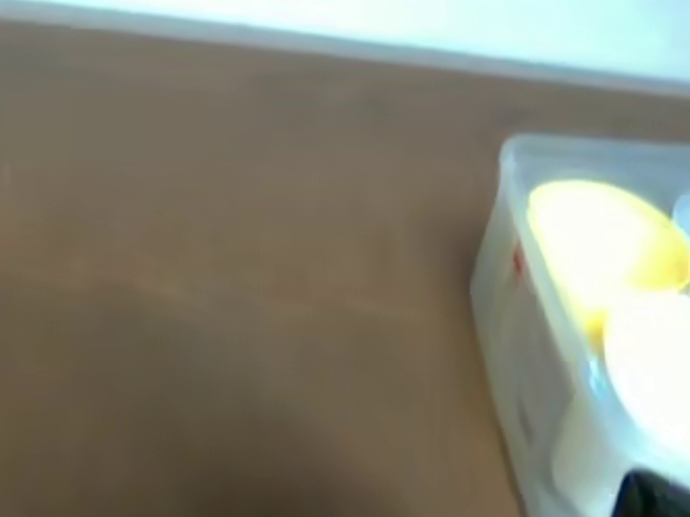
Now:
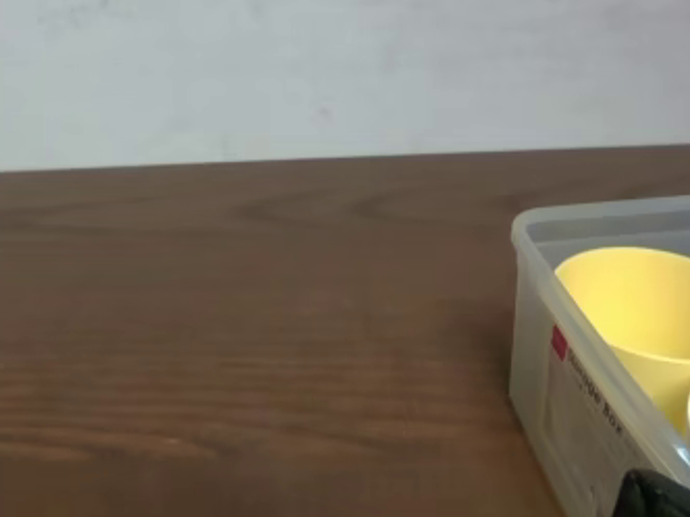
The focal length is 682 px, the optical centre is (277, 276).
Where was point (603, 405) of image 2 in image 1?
[542, 315]
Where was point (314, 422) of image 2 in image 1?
[297, 292]
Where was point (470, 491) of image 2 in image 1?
[420, 366]
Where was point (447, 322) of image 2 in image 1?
[425, 220]
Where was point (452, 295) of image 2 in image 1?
[433, 195]
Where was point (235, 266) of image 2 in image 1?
[239, 137]
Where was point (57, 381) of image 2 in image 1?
[69, 223]
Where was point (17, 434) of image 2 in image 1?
[33, 267]
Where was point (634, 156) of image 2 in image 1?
[627, 85]
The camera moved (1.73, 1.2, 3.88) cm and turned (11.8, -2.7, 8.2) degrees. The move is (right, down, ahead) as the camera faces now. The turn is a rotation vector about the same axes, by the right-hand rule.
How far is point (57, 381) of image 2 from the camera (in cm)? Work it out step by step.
Match in image 1: (69, 223)
Lens distortion: small
Without the rotation = (69, 223) rotated by (-11.8, 2.7, -8.2) degrees = (107, 391)
Shift in x = 107 − 57 = 50 px
Pixels from centre = 107 − 277 = -170 px
Depth = (focal length × move right − pixels from centre × move ahead) / shift = (682 × 1.73 − (-170) × 3.88) / 50 = (1179.86 − (-659.6)) / 50 = 1839.46 / 50 = 36.8 cm
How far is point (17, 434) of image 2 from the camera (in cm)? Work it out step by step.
Match in image 1: (33, 267)
Lens distortion: small
Without the rotation = (33, 267) rotated by (-11.8, 2.7, -8.2) degrees = (75, 441)
Shift in x = 75 − 17 = 58 px
Pixels from centre = 75 − 277 = -202 px
Depth = (focal length × move right − pixels from centre × move ahead) / shift = (682 × 1.73 − (-202) × 3.88) / 58 = (1179.86 − (-783.76)) / 58 = 1963.62 / 58 = 33.9 cm
